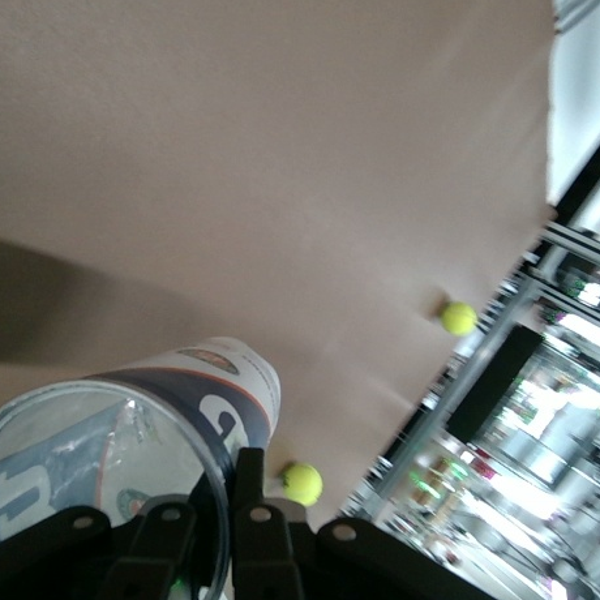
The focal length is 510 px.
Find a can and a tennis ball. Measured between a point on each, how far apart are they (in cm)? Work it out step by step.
Can: pixel (133, 433), depth ~ 20.6 cm
Tennis ball: pixel (301, 479), depth ~ 82.6 cm
Offset in the image plane ~ 25.8 cm
Depth offset = 82.6 - 20.6 = 62.0 cm
Straight-line distance = sqrt(offset in the image plane**2 + depth offset**2) = sqrt(25.8**2 + 62.0**2) = 67.2 cm
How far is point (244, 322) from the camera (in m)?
0.50
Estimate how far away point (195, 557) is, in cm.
10.9
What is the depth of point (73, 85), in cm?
25.8
